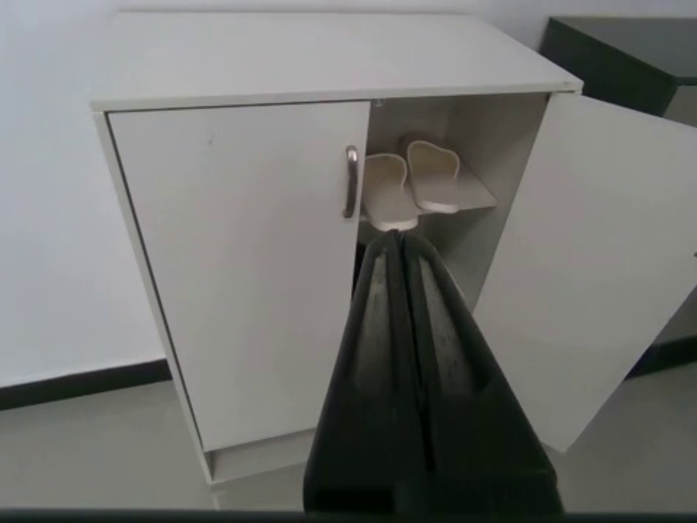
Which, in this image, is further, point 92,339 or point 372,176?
point 92,339

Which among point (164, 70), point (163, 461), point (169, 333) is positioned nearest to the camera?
point (164, 70)

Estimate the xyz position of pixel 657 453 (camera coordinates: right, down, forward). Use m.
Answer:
(0.790, 0.493, 1.178)

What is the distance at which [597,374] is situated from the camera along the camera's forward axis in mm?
807

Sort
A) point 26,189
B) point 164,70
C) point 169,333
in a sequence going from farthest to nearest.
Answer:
point 26,189
point 169,333
point 164,70

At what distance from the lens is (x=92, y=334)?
1045 mm

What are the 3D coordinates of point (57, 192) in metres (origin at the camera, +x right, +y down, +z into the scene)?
(-0.498, -0.118, 0.818)

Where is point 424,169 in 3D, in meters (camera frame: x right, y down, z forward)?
(0.130, -0.159, 0.817)

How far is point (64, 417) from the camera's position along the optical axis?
109.6cm

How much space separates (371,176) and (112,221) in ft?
1.592

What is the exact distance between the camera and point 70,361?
42.48 inches

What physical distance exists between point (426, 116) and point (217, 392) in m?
0.636

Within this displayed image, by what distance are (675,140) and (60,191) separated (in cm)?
92.8

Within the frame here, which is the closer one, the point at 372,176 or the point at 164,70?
the point at 164,70

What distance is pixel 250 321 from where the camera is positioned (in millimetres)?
705

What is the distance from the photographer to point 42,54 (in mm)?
688

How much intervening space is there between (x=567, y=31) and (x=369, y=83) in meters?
0.511

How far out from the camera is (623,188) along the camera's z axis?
62.9cm

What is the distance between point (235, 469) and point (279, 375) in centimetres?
35.9

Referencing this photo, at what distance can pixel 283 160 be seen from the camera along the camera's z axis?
547 millimetres

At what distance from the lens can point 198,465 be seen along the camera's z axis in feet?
3.457

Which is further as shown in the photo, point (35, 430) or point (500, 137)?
point (35, 430)

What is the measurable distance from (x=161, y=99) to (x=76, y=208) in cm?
49.1
